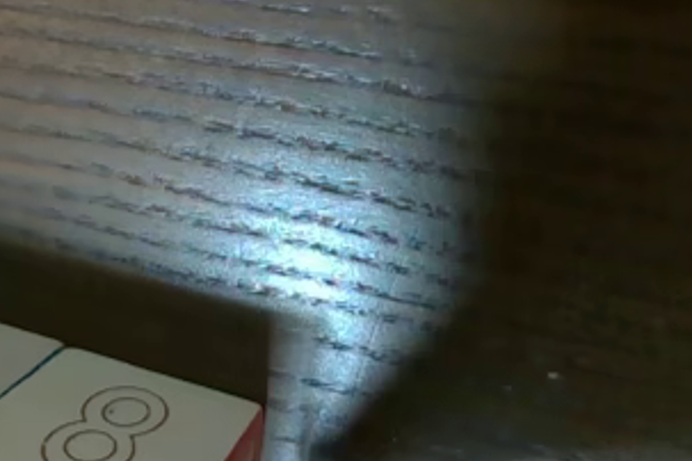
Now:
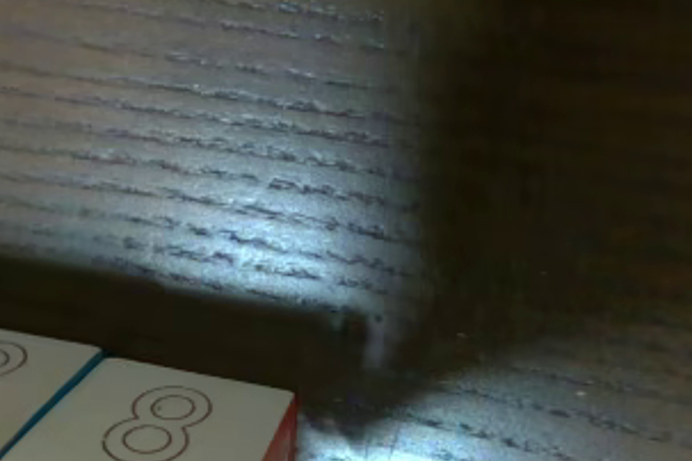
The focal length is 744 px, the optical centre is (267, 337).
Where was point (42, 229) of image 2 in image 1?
out of view
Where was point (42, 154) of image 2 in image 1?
out of view
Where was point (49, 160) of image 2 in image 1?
out of view
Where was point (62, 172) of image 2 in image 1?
out of view
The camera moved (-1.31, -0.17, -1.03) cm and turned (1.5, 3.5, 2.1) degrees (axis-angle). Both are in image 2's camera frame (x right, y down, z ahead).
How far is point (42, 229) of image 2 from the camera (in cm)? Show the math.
Same point in image 1: out of view, so can't triangulate
Estimated depth ≈ 10.6 cm
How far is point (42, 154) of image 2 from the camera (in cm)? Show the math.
Same point in image 1: out of view, so can't triangulate
Estimated depth ≈ 10.1 cm
